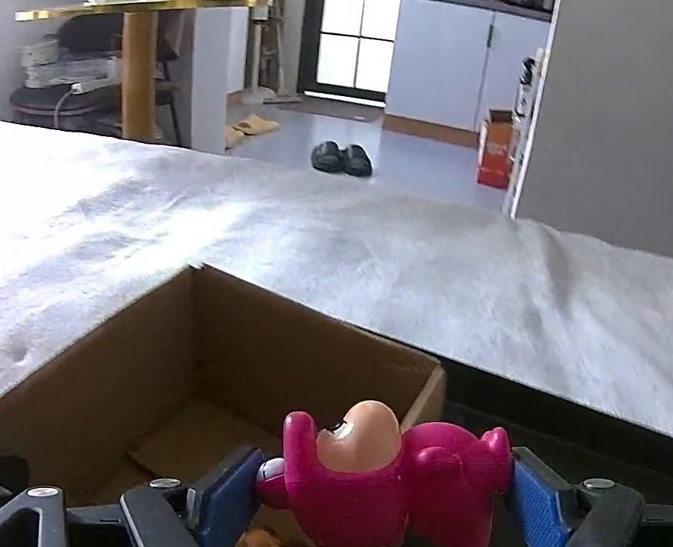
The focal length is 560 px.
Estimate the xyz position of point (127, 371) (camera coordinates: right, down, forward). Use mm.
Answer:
(-106, 47, 268)

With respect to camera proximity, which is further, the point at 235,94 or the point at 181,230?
the point at 235,94

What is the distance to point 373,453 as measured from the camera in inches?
4.43

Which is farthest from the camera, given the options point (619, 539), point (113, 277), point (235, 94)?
point (235, 94)

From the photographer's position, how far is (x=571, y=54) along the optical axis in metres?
1.278

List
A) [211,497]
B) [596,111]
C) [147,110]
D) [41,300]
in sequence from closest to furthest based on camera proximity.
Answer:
[211,497], [41,300], [147,110], [596,111]

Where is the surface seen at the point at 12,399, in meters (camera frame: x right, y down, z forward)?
(-0.134, 0.048, 0.200)

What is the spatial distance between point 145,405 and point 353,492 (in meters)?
0.210

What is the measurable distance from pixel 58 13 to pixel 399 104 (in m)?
2.034

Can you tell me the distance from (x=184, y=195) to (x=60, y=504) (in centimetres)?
61.6

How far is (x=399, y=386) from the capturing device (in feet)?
0.846

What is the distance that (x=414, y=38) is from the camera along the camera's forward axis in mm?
2461

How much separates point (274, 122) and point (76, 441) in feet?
8.012

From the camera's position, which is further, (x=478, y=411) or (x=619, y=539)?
(x=478, y=411)

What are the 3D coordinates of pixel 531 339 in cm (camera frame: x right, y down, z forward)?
(16.0, 5.3, 44.5)

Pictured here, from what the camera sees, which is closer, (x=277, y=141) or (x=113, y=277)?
(x=113, y=277)

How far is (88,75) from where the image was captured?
56.06 inches

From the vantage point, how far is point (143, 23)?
3.240 ft

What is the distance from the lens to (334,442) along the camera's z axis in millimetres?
115

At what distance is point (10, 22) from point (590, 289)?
5.437 ft

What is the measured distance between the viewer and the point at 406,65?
8.330 feet

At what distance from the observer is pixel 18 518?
75 millimetres

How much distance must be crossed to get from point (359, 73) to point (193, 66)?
1.597 m
